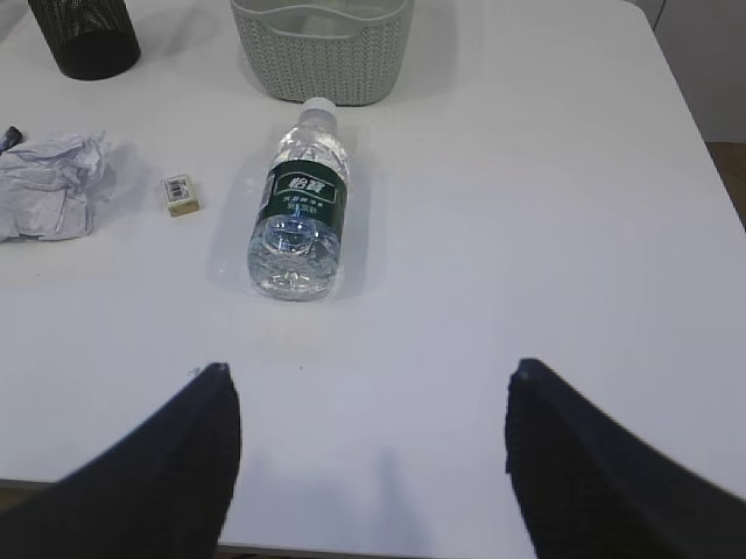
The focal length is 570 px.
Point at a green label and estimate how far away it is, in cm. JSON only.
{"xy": [304, 189], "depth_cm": 38.3}
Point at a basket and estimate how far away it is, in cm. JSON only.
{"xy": [332, 49], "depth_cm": 47.2}
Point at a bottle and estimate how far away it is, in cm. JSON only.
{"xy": [296, 238], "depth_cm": 36.2}
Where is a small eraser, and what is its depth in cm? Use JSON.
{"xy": [180, 192], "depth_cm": 44.4}
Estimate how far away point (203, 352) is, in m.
0.372
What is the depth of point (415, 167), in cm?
48.1
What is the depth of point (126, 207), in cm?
45.1
